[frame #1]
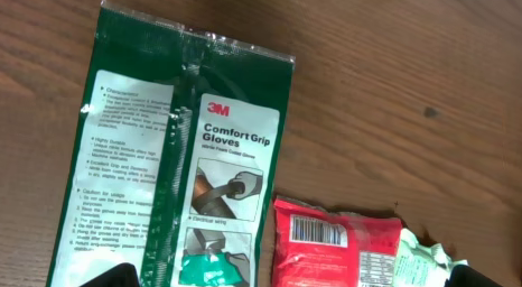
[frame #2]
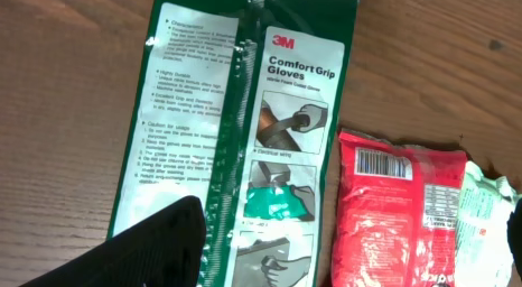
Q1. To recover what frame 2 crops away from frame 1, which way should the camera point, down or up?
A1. Up.

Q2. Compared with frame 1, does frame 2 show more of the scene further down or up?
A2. Down.

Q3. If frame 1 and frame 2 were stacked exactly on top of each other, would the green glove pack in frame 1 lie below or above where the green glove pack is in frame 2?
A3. Below.

